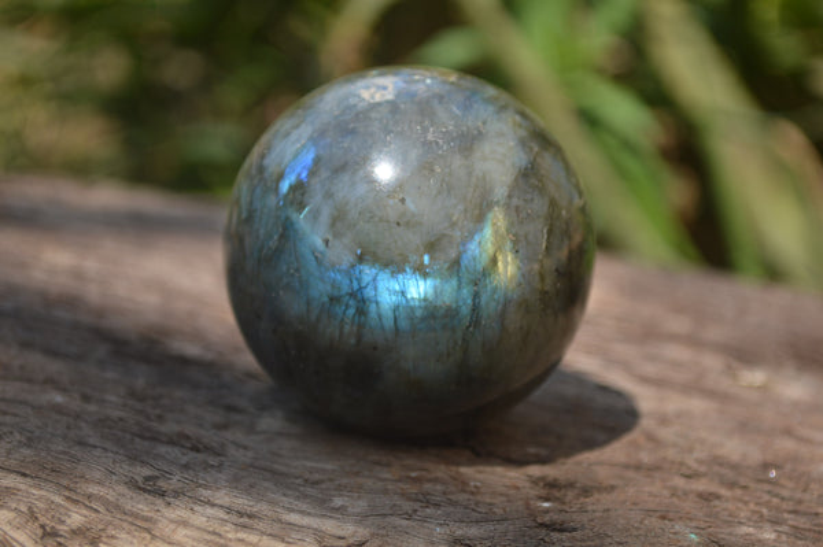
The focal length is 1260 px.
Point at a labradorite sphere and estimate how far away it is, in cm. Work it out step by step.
Pixel: (408, 251)
Endpoints: (284, 114), (531, 388)
Span in the image = √((531 − 284)² + (388 − 114)²) = 369 px
Physical span ≈ 6.0 cm
Depth = focal length × physical span / span in the image = 1260 × 6.0 / 369 = 20.5 cm
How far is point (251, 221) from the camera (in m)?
0.209
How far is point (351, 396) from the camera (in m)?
0.207
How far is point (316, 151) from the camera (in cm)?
20.5
